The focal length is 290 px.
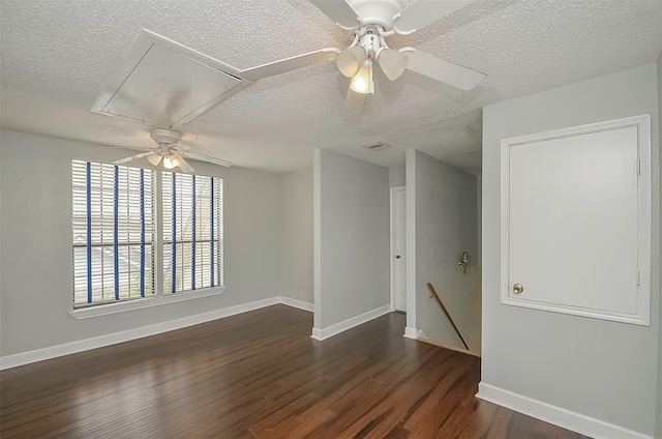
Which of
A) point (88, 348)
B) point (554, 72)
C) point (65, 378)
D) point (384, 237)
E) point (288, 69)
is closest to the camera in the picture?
point (288, 69)

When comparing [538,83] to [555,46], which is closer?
[555,46]

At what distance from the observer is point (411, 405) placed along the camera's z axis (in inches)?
94.3

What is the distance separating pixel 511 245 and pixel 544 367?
929 mm

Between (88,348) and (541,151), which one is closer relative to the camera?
(541,151)

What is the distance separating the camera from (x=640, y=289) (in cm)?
187

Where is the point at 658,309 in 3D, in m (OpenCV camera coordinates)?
(2.06, 0.56, 1.82)

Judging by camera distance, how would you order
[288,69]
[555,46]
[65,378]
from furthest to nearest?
[65,378] → [555,46] → [288,69]

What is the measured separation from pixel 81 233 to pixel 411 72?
4031 mm

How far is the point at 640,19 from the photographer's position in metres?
1.42

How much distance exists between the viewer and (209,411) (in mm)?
2328

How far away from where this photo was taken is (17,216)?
10.1 ft

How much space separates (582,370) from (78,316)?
16.3 ft

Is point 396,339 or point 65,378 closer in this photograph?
point 65,378

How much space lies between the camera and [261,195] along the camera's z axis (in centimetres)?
541

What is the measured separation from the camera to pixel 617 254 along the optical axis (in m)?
1.95

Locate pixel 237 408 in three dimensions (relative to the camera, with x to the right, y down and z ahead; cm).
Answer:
(-77, 154, 237)

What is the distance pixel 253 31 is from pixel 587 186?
2397 millimetres

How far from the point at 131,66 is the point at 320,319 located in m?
3.21

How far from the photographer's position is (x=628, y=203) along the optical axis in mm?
1916

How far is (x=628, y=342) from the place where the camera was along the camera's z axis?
1.91 m

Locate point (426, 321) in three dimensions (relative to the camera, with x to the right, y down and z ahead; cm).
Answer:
(133, 141, 401)

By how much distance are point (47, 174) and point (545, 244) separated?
16.5ft
